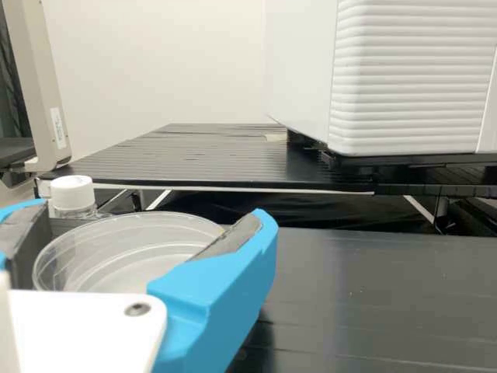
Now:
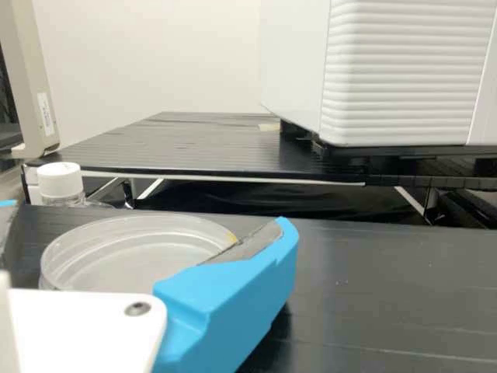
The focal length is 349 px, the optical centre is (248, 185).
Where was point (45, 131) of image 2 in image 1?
[57, 145]
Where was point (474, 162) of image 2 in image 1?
[484, 170]
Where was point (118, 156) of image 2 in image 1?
[128, 168]
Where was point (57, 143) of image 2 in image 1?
[69, 156]
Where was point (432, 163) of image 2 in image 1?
[441, 171]
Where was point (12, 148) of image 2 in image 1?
[25, 162]
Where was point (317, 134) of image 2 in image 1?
[325, 143]
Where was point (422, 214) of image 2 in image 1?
[432, 222]
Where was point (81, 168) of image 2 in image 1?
[93, 180]
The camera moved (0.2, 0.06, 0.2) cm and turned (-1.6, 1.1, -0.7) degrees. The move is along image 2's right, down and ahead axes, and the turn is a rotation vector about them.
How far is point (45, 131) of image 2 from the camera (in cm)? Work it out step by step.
Same point in image 1: (57, 145)
Lens distortion: small
Without the rotation = (57, 145) rotated by (1.6, -1.1, 0.7) degrees = (48, 132)
Disparity in x = 48 - 45 = 3 px, too small to triangulate
Depth by eye ≈ 44.1 cm
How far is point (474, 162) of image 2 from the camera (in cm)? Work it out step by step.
Same point in image 1: (484, 170)
Lens distortion: small
Without the rotation = (484, 170) rotated by (1.6, -1.1, 0.7) degrees = (475, 163)
Disparity in x = 475 - 474 = 1 px, too small to triangulate
Depth by eye ≈ 40.9 cm
